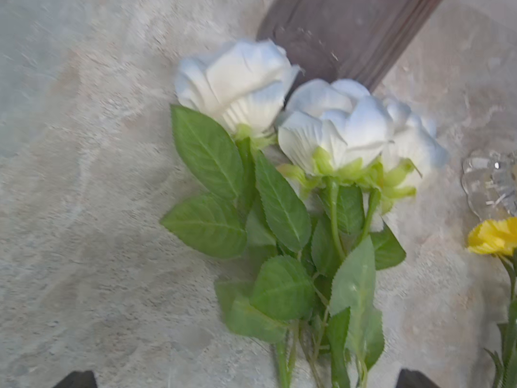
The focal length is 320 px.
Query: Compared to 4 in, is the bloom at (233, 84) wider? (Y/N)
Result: N
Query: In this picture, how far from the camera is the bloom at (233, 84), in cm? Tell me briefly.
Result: The distance between the lens and the bloom at (233, 84) is 18.5 cm.
